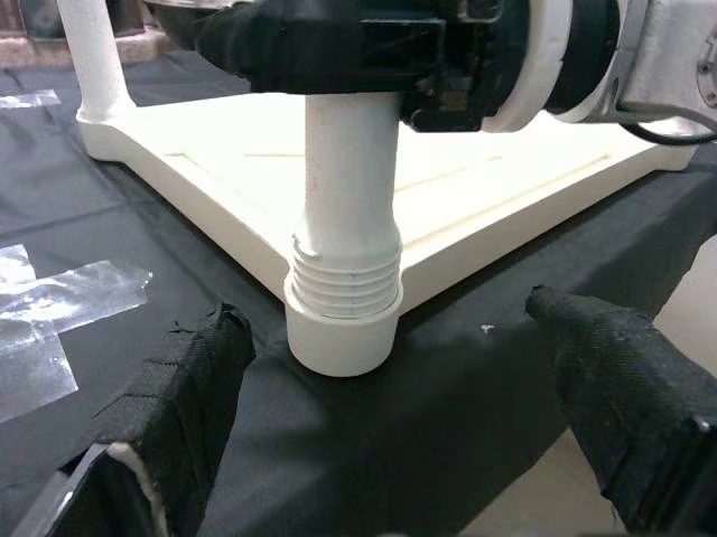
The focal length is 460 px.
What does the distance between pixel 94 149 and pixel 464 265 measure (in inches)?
13.47

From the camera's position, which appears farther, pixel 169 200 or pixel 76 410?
pixel 169 200

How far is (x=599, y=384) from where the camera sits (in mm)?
78

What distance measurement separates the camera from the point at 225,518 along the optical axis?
6.14 inches

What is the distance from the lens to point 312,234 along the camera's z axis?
0.17m

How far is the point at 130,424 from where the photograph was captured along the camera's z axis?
0.06 metres

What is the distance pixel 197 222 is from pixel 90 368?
4.67 inches

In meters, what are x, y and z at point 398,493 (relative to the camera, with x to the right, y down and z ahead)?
(0.016, 0.099, 0.194)

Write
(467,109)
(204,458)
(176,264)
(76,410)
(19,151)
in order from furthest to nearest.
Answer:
(19,151) > (176,264) > (76,410) > (467,109) > (204,458)

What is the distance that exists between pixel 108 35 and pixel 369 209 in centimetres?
32.2

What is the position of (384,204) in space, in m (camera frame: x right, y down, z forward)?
(0.008, -0.022, 0.159)

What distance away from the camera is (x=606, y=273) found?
0.29m

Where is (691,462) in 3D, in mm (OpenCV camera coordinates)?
(45, 27, 61)

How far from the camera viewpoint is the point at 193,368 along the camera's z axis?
7.6cm

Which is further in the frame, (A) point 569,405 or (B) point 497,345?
(B) point 497,345

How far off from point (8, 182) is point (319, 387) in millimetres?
336

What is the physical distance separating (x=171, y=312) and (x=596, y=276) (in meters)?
0.25

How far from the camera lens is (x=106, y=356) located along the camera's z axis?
213mm

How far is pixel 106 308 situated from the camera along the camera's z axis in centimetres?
24.2

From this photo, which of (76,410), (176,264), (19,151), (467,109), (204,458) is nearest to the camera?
(204,458)

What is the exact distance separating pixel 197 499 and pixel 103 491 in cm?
2.1

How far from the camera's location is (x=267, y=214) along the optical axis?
25.7 centimetres
